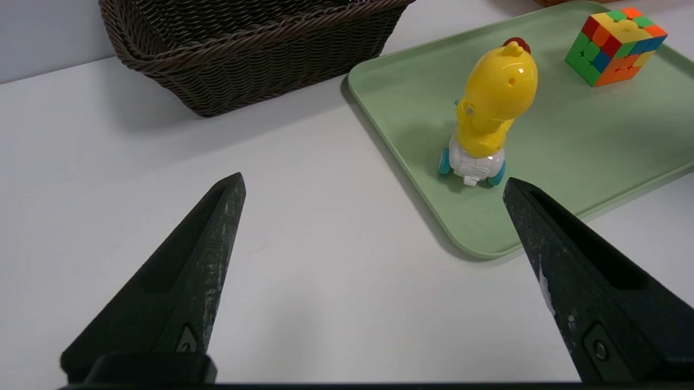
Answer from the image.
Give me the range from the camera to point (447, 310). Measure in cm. 26.6 centimeters
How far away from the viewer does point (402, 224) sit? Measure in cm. 30.7 centimeters
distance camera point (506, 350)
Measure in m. 0.250 meters
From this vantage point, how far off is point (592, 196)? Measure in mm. 317 millimeters
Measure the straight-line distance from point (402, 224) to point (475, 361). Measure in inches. 4.7 inches
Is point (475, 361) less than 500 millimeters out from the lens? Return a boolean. true
